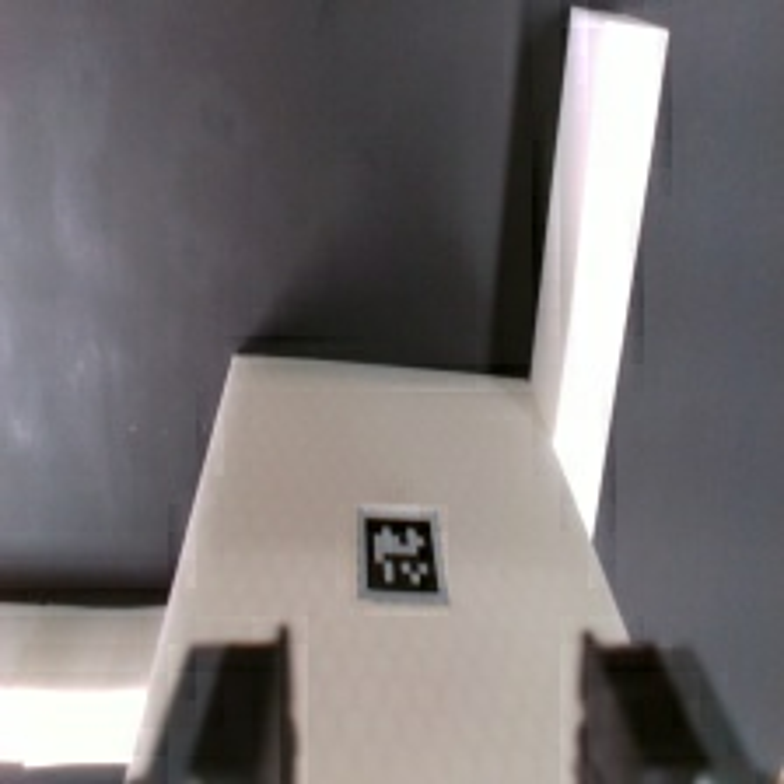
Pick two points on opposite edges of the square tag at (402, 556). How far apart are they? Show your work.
True size ≈ 2.3 cm
Opposite edges: (358, 556), (439, 556)
Size in pixels = 439 - 358 = 81 px
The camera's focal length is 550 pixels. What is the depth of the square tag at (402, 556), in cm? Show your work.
Distance = focal length · true size / size in pixels = 550 · 2.3 / 81 = 15.6 cm
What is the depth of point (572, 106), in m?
0.19
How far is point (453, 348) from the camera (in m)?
0.22
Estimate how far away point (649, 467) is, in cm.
24.5
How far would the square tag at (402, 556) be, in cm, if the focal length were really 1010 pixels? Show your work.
Distance = focal length · true size / size in pixels = 1010 · 2.3 / 81 = 28.7 cm
